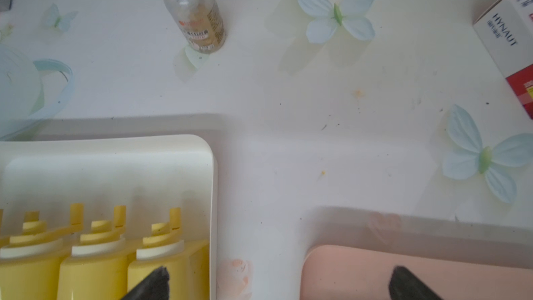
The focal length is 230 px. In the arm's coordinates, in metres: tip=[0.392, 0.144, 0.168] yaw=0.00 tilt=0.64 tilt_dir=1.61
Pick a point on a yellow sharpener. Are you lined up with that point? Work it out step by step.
Yellow sharpener: at (21, 279)
Spot straight below the gripper: (284, 223)
Offset right in the image ~ -0.198 m
Offset up in the image ~ -0.030 m
Image right, in the arm's axes = (cos(yaw), sin(yaw)) = (cos(0.00), sin(0.00)) = (1.000, 0.000)
Image up, in the arm's axes = (-sin(yaw), cos(yaw)) = (0.000, 1.000)
Move = offset right * image right + offset up * image up = -0.198 * (1.000, 0.000) + (-0.030) * (0.000, 1.000) = (-0.198, -0.030) m
New position = tip + move = (0.392, 0.144) + (-0.198, -0.030) = (0.194, 0.114) m
Distance to move = sqrt((-0.198)**2 + (-0.030)**2) = 0.200 m
Lined up (within 0.02 m)? 0.200 >= 0.02, so no
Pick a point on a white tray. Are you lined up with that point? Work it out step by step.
White tray: at (154, 174)
Spot straight below the gripper: (284, 223)
Offset right in the image ~ -0.152 m
Offset up in the image ~ 0.049 m
Image right, in the arm's axes = (cos(yaw), sin(yaw)) = (cos(0.00), sin(0.00)) = (1.000, 0.000)
Image up, in the arm's axes = (-sin(yaw), cos(yaw)) = (0.000, 1.000)
Move = offset right * image right + offset up * image up = -0.152 * (1.000, 0.000) + 0.049 * (0.000, 1.000) = (-0.152, 0.049) m
New position = tip + move = (0.392, 0.144) + (-0.152, 0.049) = (0.240, 0.193) m
Distance to move = sqrt((-0.152)**2 + 0.049**2) = 0.160 m
Lined up (within 0.02 m)? 0.160 >= 0.02, so no
